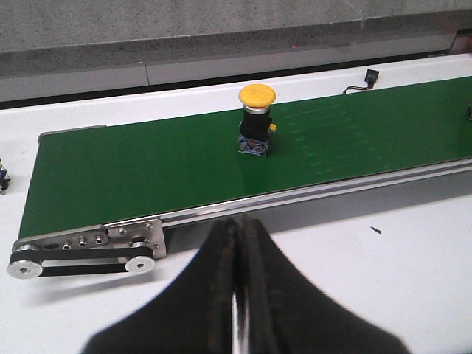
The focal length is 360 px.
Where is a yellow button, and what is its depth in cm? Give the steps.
Position in the image: (256, 95)
Edge pixels: (239, 96), (275, 96)
Apparent span = 275 - 239 = 36 px
Actual span ≈ 3.6 cm
Depth = focal length * actual span / apparent span = 360 * 3.6 / 36 = 36.0 cm
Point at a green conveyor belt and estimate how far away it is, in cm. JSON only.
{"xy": [110, 173], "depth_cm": 38.9}
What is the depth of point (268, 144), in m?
0.40
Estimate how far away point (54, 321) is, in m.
0.34
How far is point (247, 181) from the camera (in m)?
0.38
